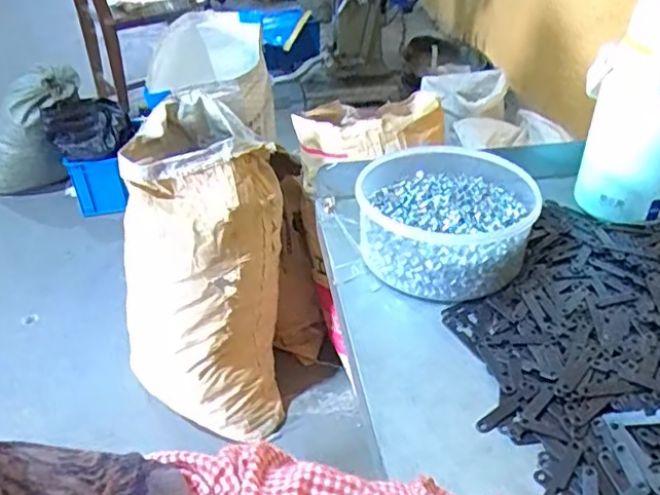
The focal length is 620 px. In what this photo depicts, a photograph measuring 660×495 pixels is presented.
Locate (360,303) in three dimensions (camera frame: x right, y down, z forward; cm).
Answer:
(2.5, 4.6, 50.6)

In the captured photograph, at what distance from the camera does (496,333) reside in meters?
0.47

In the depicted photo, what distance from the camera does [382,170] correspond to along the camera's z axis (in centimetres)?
56.6

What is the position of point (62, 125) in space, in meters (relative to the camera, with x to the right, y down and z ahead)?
(-0.875, -0.398, 2.032)

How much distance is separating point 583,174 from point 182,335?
3.027ft

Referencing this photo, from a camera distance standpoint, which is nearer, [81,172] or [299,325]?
[299,325]

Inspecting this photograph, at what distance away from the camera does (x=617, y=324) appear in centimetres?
45.9

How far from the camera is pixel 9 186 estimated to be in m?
2.32

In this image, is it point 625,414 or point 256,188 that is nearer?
point 625,414

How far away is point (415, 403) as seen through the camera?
16.46 inches

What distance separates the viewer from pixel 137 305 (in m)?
1.41

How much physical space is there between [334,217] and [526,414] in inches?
11.21

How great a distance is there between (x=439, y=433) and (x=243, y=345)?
0.99 meters

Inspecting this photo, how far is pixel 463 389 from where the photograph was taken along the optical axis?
426mm

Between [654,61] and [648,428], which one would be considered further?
[654,61]

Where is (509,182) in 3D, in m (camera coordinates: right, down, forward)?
(0.165, -0.060, 0.572)

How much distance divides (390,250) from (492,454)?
0.18 m

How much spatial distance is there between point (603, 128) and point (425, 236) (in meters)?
0.21

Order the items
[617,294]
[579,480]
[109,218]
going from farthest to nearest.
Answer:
[109,218], [617,294], [579,480]

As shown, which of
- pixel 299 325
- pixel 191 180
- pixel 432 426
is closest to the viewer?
pixel 432 426

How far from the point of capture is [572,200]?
2.077 ft

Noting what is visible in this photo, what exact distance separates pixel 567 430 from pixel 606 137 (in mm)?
295

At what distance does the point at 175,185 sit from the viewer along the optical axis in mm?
1227
